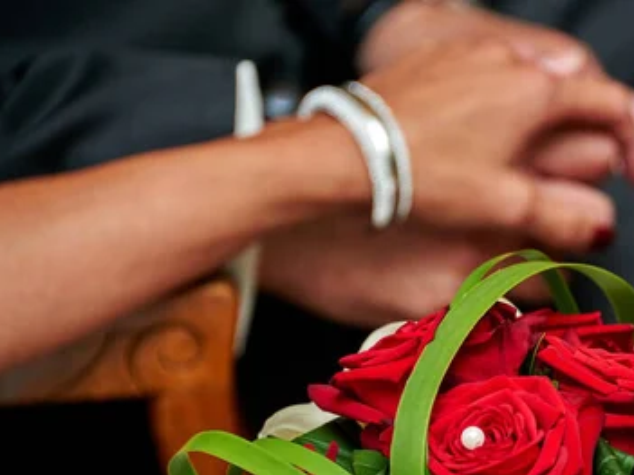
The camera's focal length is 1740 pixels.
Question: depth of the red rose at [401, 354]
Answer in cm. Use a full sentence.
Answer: The estimated depth of the red rose at [401, 354] from the camera is 58.5 cm.

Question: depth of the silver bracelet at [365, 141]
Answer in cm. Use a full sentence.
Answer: The estimated depth of the silver bracelet at [365, 141] from the camera is 81.2 cm.

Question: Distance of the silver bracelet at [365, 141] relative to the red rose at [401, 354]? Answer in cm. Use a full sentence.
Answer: The distance from the red rose at [401, 354] to the silver bracelet at [365, 141] is 25.0 cm.

